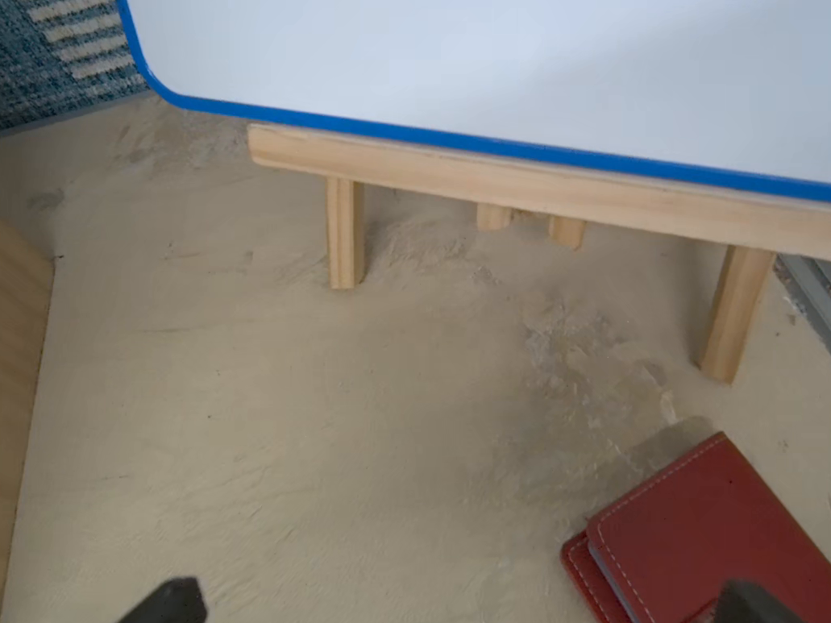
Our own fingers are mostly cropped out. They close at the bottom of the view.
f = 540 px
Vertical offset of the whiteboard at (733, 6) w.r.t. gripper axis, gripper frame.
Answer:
The whiteboard is 3.5 inches up.
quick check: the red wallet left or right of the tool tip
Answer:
Right!
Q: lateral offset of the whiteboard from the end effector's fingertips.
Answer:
Approximately 3.1 inches to the right.
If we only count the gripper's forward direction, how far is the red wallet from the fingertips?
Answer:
3.1 inches or so.
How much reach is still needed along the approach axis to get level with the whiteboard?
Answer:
About 4.5 inches along the axis.
